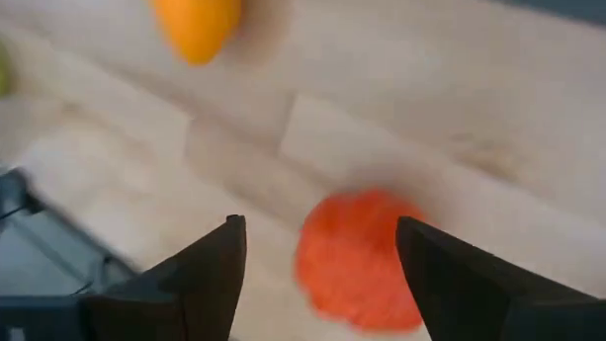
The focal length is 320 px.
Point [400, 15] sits 16.3 centimetres from the camera.
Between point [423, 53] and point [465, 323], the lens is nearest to point [465, 323].
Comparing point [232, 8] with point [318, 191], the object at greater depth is point [318, 191].
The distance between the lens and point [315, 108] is 19.8 centimetres.
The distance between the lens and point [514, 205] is 16.7 centimetres.
